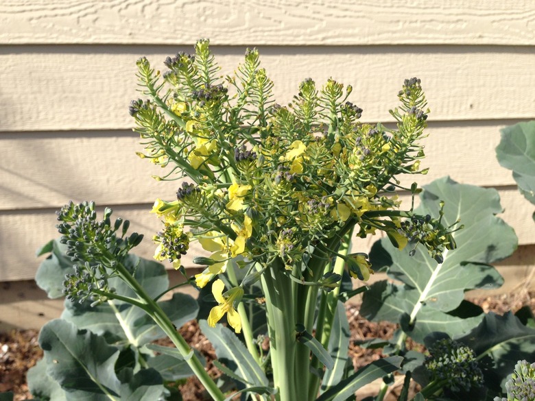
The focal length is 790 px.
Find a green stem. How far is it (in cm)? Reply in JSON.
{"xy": [329, 310], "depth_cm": 53.4}
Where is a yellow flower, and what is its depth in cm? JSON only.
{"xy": [226, 306], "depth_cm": 41.0}
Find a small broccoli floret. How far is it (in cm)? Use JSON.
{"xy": [453, 365], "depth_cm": 53.6}
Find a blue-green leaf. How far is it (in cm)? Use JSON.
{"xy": [449, 275], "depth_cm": 61.8}
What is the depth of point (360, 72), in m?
0.788
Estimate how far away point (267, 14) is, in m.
0.753
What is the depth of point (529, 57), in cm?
81.9
